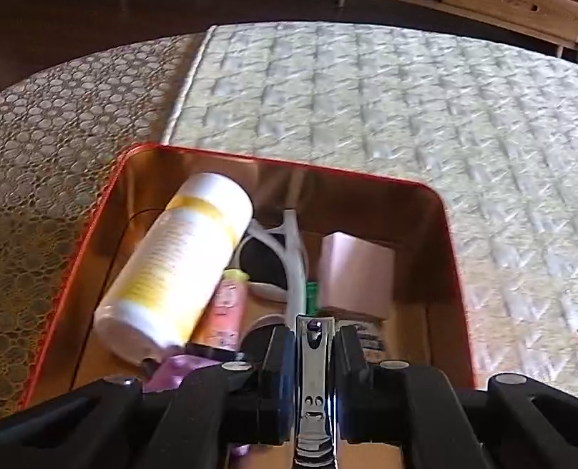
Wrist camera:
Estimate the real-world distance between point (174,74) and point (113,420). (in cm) 43.0 cm
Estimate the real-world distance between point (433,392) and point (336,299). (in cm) 18.8 cm
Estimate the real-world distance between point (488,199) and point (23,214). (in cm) 33.9 cm
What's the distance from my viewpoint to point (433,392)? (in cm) 8.8 cm
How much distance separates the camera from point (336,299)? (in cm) 27.6 cm
